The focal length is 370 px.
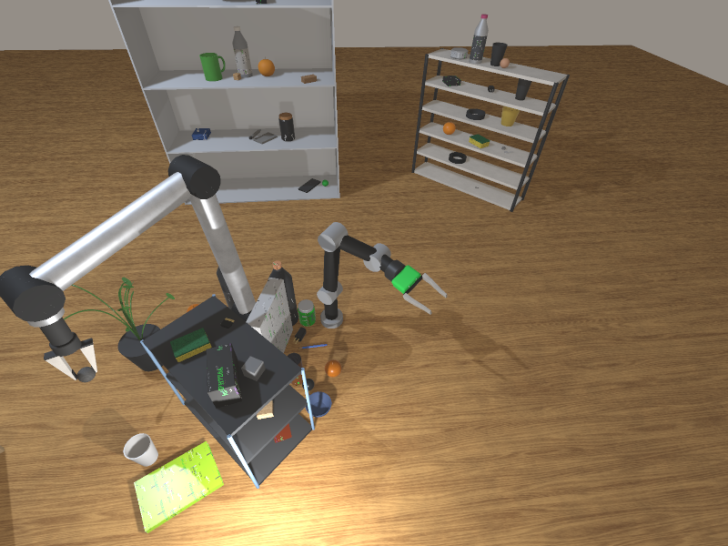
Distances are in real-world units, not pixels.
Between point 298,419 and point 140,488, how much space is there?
0.471 m

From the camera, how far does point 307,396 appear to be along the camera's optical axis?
105.5 cm

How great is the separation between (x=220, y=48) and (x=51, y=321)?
1.571m

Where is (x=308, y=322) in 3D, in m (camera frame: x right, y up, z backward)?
(-0.220, -0.198, -1.490)

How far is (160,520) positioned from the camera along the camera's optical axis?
101.1cm

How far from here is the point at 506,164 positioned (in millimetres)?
2524

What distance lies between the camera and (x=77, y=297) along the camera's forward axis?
63.19 inches

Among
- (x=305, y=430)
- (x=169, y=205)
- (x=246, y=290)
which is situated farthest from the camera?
(x=246, y=290)

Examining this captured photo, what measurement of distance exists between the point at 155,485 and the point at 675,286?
2.203 m

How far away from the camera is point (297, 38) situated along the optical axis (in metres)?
1.836

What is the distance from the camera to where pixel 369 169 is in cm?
243.9

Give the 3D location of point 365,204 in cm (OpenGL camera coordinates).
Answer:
(0.8, 39.6, -215.0)

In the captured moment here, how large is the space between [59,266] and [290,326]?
0.786m

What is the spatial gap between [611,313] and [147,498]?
5.928 ft

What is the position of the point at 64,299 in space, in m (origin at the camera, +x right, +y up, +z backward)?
(-0.661, -0.059, -0.822)

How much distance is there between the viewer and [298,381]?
4.282 feet

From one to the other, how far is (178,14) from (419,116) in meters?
1.289

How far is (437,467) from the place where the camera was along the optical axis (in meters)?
1.137

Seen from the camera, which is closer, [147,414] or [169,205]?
[169,205]

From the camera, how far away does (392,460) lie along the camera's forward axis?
114.8 cm

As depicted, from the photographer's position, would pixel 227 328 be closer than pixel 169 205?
No

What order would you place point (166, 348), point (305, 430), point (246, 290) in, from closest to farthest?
1. point (166, 348)
2. point (305, 430)
3. point (246, 290)
